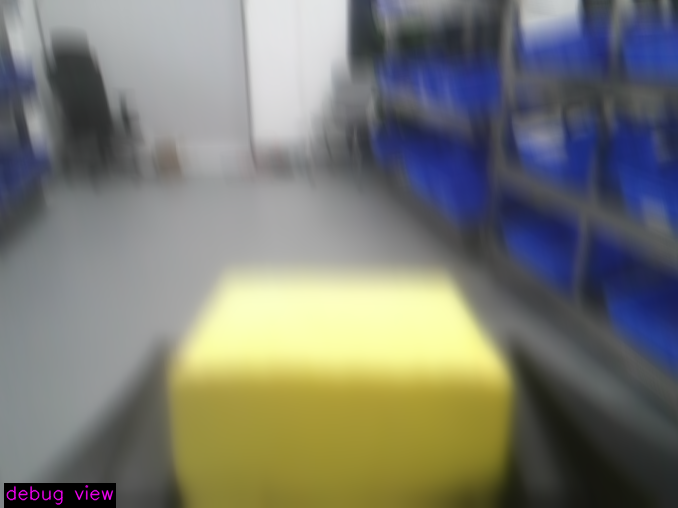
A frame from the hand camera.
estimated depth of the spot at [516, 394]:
0.09 metres
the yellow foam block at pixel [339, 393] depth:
0.07 metres
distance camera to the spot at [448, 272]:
2.59 metres
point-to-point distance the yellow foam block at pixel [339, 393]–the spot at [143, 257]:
2.91 metres
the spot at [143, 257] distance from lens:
2.79 metres
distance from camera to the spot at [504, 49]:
2.23 metres
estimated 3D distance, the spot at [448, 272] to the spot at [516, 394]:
2.55 metres
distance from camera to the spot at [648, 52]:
1.53 metres
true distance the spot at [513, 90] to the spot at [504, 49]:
0.18 metres
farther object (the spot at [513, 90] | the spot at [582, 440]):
The spot at [513, 90]
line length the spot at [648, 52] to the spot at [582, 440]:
1.79 metres
